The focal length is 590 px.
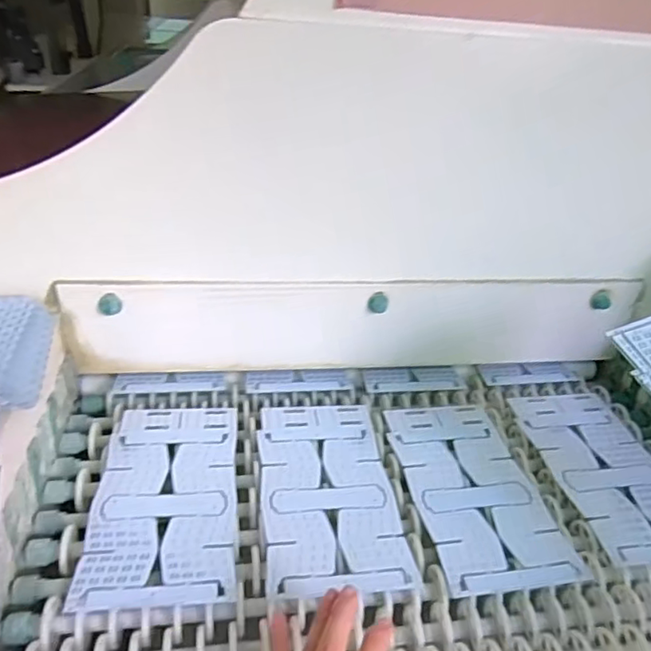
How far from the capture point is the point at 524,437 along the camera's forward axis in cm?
67.4

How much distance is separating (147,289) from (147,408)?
0.14 m

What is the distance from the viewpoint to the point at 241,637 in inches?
18.29

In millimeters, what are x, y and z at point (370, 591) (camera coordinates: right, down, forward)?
(38, 224, 494)

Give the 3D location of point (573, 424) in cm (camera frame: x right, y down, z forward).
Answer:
(29.6, 11.8, 69.9)

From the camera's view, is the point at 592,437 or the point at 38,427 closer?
the point at 38,427

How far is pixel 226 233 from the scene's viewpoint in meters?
0.72

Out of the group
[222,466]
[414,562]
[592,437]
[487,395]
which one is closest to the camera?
[414,562]

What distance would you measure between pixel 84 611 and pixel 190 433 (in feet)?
0.69

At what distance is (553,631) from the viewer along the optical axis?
48.1 centimetres

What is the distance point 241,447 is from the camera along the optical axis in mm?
629

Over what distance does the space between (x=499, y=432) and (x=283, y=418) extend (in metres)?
0.25

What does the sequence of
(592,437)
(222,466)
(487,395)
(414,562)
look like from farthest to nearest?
(487,395) > (592,437) > (222,466) > (414,562)

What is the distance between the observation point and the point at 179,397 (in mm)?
707

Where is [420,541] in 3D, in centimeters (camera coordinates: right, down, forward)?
(8.6, 19.7, 53.5)

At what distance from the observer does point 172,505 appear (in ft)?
1.80

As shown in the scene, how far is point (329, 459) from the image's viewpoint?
2.018ft

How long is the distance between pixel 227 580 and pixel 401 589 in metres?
0.15

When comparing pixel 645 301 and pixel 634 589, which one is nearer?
pixel 634 589

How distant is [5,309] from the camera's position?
589 mm

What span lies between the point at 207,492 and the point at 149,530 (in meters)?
0.06

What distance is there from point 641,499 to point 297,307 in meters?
0.44
